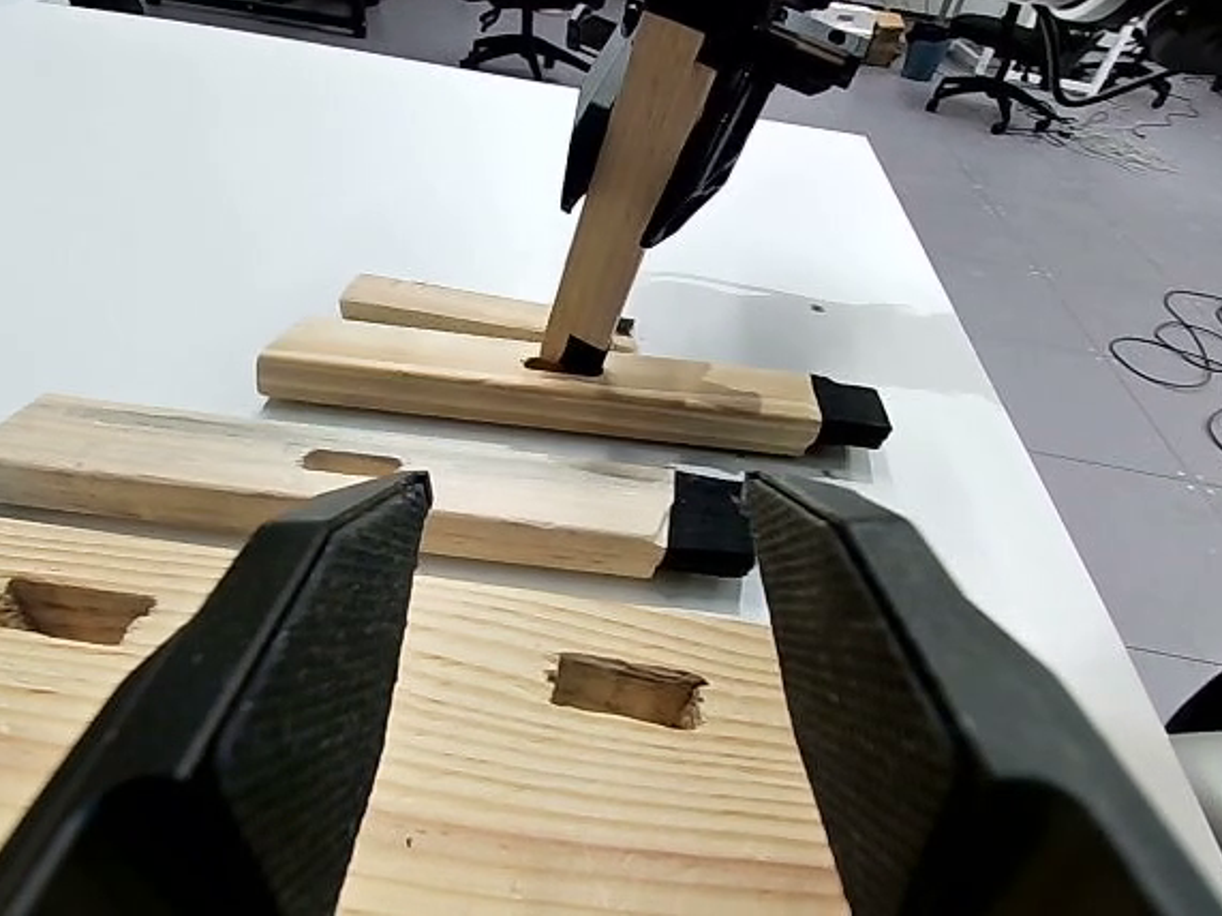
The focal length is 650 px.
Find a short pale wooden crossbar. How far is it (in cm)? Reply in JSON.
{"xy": [602, 242], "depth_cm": 22.7}
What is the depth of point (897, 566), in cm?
6.7
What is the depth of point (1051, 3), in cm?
26.4
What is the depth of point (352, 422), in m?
0.249
